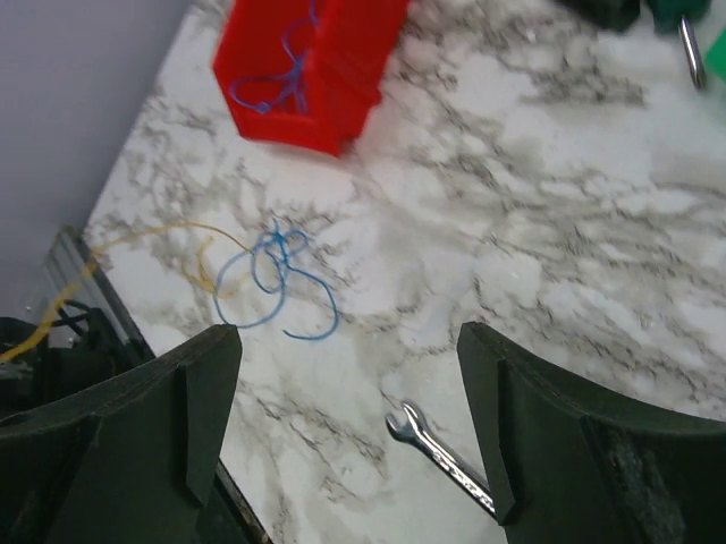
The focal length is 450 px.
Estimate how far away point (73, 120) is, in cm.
59.0
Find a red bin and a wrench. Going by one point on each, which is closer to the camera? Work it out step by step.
Red bin: at (288, 93), depth ≈ 39.8 cm
Wrench: at (414, 433), depth ≈ 27.8 cm
Compare the depths: 27.8 < 39.8
Answer: wrench
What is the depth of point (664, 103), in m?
0.236
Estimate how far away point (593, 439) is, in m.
0.063
